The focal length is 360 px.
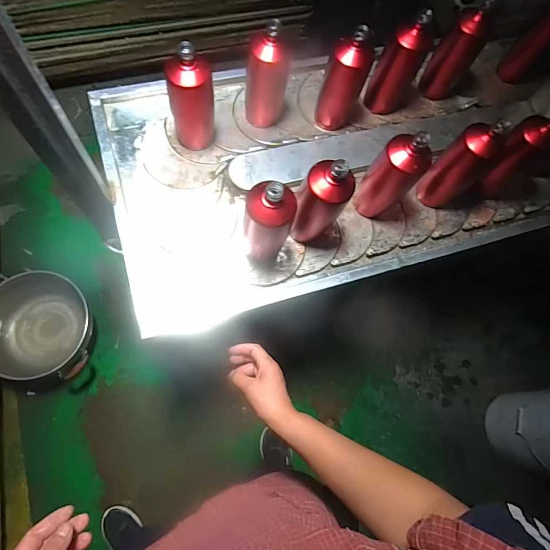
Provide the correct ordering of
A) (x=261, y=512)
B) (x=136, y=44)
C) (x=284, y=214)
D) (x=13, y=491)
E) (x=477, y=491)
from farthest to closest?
1. (x=136, y=44)
2. (x=477, y=491)
3. (x=13, y=491)
4. (x=284, y=214)
5. (x=261, y=512)

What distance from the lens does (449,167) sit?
2.297 ft

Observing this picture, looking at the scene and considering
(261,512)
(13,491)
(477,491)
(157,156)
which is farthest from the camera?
(477,491)

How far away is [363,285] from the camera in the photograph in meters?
1.410

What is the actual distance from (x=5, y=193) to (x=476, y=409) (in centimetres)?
194.0

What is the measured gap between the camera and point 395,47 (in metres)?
0.718

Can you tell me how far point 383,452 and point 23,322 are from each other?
4.129 ft

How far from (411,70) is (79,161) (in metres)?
0.654

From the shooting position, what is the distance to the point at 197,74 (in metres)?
0.608

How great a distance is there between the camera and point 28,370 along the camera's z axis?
43.35 inches

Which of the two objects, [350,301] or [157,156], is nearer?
[157,156]

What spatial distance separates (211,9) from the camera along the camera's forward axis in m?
1.427

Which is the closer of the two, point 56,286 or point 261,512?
point 261,512

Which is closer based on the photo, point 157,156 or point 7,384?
point 157,156

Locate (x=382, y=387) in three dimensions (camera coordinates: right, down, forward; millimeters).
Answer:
(387, 409, 1315)

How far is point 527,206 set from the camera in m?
0.814

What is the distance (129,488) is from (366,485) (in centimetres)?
101.4

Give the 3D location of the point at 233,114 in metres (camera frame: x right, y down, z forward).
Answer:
(-0.092, -0.350, 0.787)

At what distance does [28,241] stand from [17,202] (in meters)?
0.151

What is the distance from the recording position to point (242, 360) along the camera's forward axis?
55.7 cm

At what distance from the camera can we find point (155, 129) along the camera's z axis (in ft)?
2.447

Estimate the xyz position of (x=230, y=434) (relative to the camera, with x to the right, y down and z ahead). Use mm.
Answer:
(-146, 512, 1139)

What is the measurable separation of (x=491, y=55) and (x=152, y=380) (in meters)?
1.343
